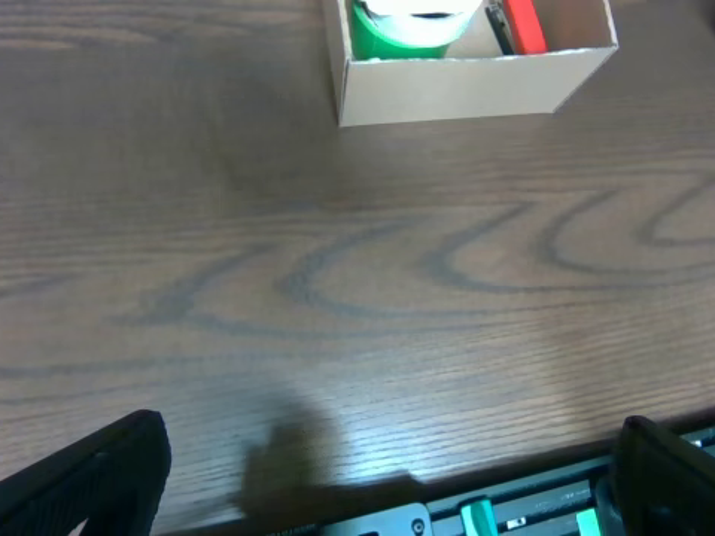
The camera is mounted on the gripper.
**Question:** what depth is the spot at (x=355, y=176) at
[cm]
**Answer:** 39.3 centimetres

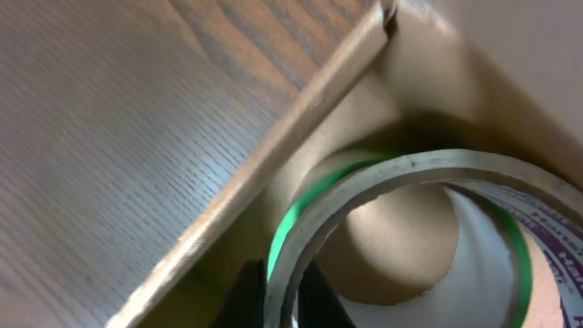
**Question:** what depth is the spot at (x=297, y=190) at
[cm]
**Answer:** 17.2 centimetres

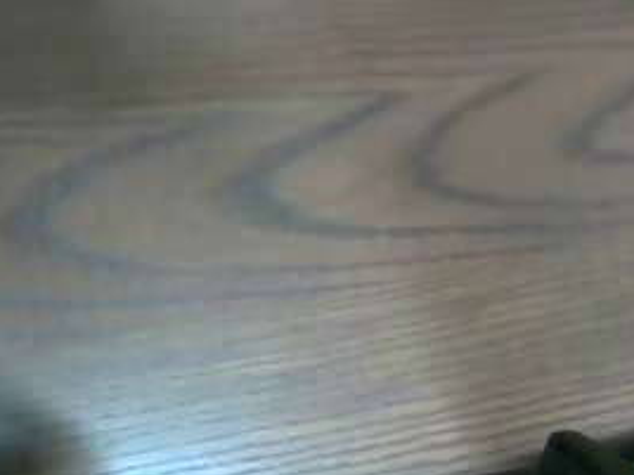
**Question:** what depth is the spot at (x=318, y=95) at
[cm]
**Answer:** 40.8 centimetres

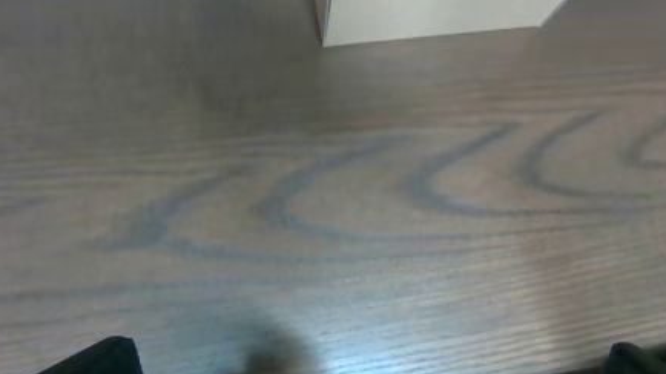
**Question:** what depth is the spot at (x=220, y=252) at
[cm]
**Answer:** 36.8 centimetres

